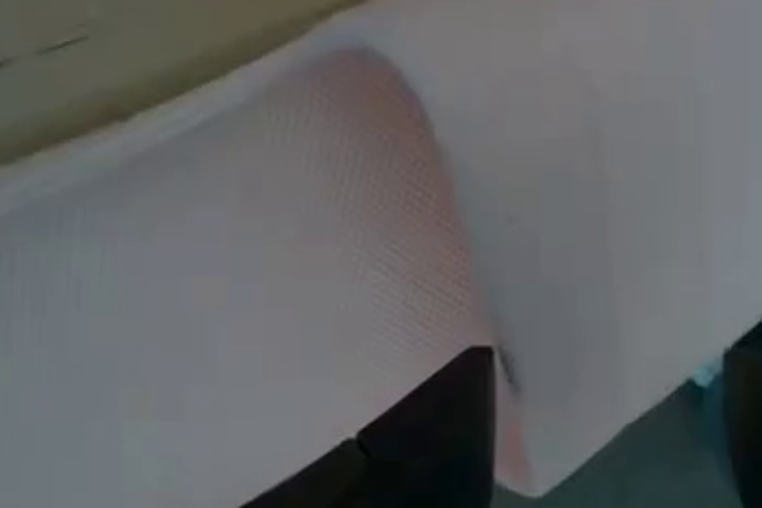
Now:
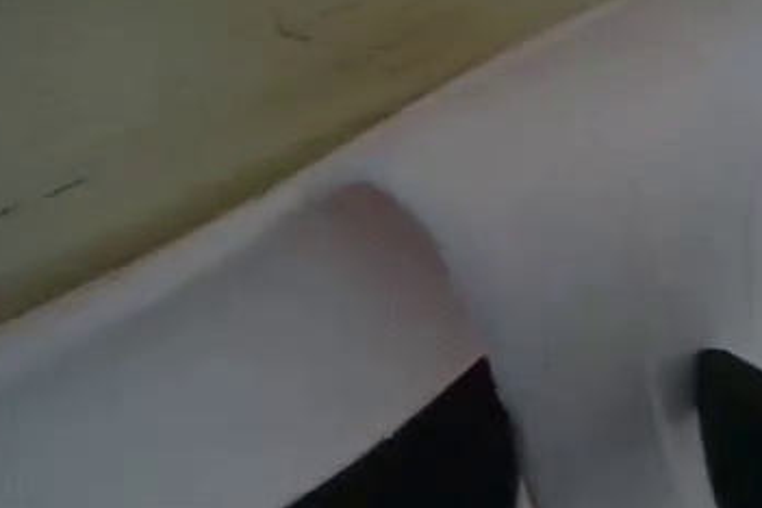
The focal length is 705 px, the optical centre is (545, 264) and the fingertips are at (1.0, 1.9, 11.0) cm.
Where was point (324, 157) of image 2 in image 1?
[322, 22]
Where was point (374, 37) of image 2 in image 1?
out of view
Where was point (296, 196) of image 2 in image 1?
[295, 57]
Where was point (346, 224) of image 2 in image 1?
[337, 89]
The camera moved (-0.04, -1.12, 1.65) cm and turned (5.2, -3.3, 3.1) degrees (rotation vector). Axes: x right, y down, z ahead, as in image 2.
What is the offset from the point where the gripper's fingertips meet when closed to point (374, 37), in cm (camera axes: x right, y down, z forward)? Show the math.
Match in image 1: out of view, so can't triangulate
Depth ≈ 13.6 cm
Right of the camera = (x - centre x) × depth / focal length = (374 - 545) × 13.6 / 705 = -3.3 cm
Down from the camera = (y - centre y) × depth / focal length = (37 - 264) × 13.6 / 705 = -4.4 cm
From the fingertips = (right, down, depth) - fingertips = (-3.3, -4.4, 13.6) - (1.0, 1.9, 11.0) = (-4.3, -6.3, 2.6) cm
Between the fingers? no
